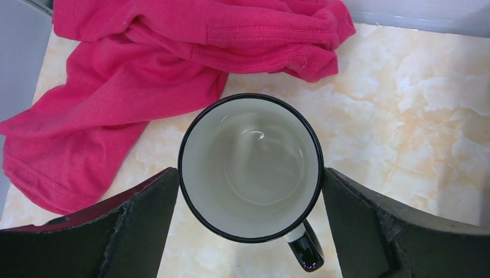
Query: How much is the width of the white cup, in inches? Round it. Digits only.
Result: 3
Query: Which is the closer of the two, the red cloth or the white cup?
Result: white cup
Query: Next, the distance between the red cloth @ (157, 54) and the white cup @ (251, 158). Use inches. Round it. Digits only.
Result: 6
